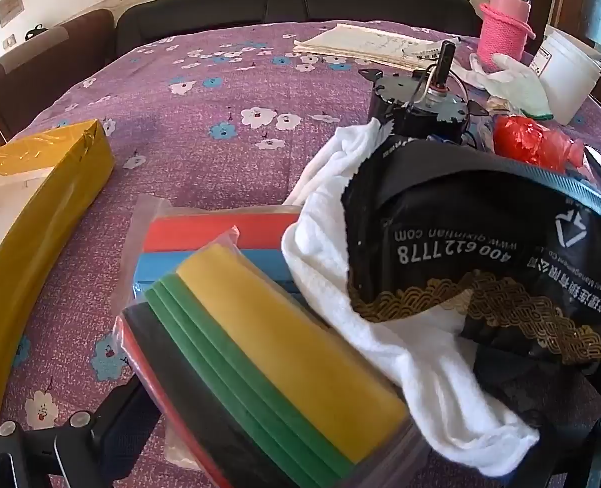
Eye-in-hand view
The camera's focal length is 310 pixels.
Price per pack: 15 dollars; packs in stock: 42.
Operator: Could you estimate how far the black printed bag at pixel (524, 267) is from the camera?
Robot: 2.5 inches.
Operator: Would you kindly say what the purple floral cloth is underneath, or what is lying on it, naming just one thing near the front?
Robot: A plastic-wrapped pack of colourful strips is lying on the purple floral cloth.
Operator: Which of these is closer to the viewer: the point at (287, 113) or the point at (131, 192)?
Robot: The point at (131, 192).
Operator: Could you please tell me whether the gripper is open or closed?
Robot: It looks open.
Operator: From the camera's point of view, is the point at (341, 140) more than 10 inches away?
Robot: No.
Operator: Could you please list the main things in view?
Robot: Packs of colourful strips, a white cloth, a black printed bag, a yellow-wrapped package, a black round device, a red plastic bag, a pink spool-like object, a white tub, a glove and a floral tablecloth.
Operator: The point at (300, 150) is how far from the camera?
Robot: 7.7 inches.
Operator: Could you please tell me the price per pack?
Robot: The price per pack is 15 dollars.
